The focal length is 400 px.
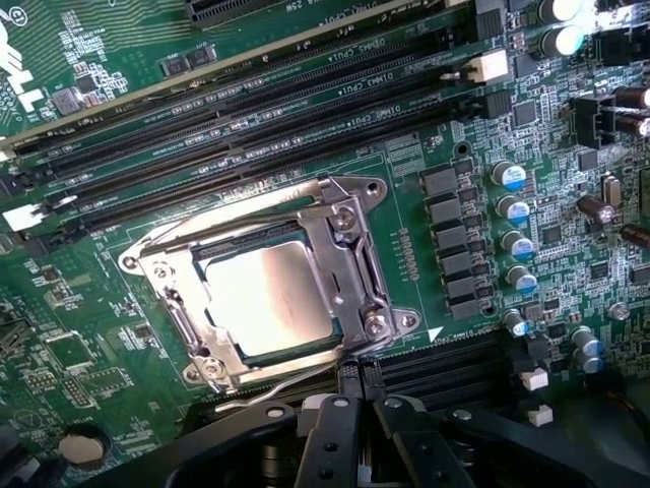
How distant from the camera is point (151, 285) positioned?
153 mm

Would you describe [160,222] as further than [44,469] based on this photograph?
No

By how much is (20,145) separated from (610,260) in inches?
8.00

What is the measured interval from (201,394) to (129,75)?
0.13 metres

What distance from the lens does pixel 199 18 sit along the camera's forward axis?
4.28 inches

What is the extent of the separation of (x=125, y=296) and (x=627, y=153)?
0.19 m

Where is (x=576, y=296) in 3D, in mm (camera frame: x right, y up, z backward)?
(99, -19, -156)

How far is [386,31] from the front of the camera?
117 mm

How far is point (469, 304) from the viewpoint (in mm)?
150

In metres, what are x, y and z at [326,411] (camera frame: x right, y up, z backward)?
(0.000, -0.040, -0.097)

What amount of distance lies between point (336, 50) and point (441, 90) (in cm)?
3.5

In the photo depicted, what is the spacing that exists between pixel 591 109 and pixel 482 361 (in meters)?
0.10

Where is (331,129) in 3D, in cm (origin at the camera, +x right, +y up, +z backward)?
(0.2, 3.8, -12.9)

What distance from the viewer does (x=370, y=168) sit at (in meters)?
0.14

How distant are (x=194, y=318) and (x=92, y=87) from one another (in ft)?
0.28

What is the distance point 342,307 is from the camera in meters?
0.15

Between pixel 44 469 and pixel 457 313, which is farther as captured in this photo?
pixel 44 469

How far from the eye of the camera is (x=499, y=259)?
149mm

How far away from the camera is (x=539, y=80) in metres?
0.12

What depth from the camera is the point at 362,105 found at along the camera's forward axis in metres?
0.13

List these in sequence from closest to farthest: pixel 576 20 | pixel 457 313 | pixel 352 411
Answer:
pixel 352 411 → pixel 576 20 → pixel 457 313

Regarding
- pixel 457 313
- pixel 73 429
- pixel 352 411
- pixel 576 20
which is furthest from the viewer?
pixel 73 429
